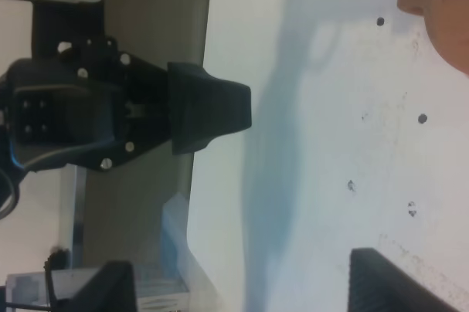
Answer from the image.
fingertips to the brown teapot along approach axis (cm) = 18.8
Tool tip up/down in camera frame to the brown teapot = up
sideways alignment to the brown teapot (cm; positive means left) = -12.5
